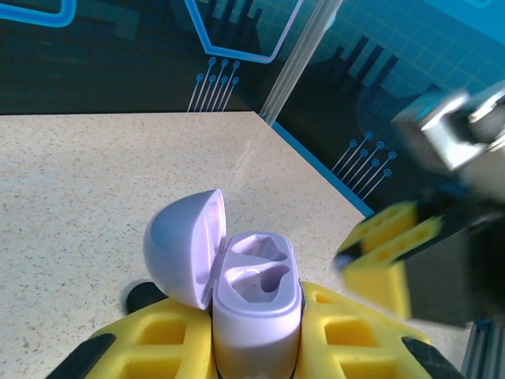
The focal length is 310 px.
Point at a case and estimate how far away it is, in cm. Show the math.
Position in the image: (246, 274)
Opposite edges: (177, 201), (295, 362)
Apparent size = √((295 − 177)² + (362 − 201)²) = 200 px
Actual size ≈ 4.6 cm
Depth = focal length × actual size ÷ apparent size = 310 × 4.6 ÷ 200 = 7.1 cm
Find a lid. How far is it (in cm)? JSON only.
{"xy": [185, 237], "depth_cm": 6.5}
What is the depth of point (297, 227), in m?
0.57
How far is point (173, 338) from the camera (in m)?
0.07
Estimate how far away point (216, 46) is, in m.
0.64
